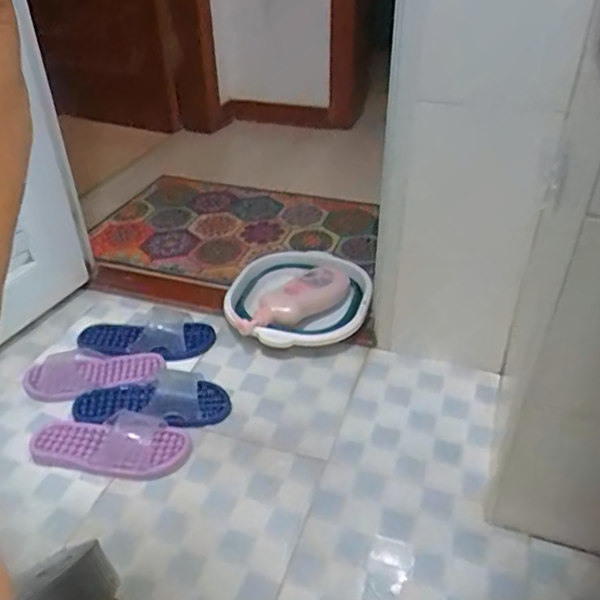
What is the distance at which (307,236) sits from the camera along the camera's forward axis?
1529mm

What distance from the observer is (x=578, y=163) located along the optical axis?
0.613 m

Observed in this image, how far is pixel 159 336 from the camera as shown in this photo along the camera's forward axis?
3.732 ft

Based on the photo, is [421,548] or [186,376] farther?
[186,376]

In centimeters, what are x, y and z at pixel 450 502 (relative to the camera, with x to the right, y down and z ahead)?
(22.8, 30.7, 87.1)

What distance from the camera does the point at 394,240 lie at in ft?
3.443

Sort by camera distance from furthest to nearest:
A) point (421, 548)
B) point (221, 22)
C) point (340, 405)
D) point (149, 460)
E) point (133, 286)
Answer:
1. point (221, 22)
2. point (133, 286)
3. point (340, 405)
4. point (149, 460)
5. point (421, 548)

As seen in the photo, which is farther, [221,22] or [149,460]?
[221,22]

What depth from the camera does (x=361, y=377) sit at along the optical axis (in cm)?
106.8

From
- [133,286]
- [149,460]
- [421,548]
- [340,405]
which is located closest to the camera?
[421,548]

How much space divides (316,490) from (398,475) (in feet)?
0.433

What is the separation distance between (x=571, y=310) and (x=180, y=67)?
185.3 cm

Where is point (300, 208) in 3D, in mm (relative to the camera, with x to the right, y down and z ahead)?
(1, -271, 1702)

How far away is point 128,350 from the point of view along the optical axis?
1117 mm

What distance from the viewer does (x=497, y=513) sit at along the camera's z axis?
0.869 m

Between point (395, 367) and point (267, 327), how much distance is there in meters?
0.264

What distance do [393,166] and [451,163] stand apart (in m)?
0.120

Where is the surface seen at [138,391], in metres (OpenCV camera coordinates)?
(-0.286, 0.163, 1.020)

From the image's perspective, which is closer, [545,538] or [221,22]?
[545,538]

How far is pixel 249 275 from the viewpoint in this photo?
4.200 ft

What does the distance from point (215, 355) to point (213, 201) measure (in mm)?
708

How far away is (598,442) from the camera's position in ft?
2.612

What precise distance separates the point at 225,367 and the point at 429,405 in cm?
39.4
